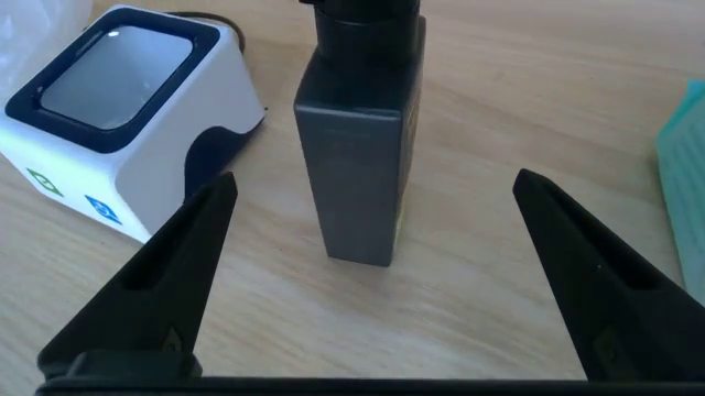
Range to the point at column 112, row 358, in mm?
60 mm
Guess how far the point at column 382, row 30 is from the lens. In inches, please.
3.8 in
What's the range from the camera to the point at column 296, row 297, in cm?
17.1 cm
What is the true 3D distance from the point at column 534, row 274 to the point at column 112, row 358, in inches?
6.6 in
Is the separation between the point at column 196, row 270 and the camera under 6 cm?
no
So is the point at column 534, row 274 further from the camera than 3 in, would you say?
yes
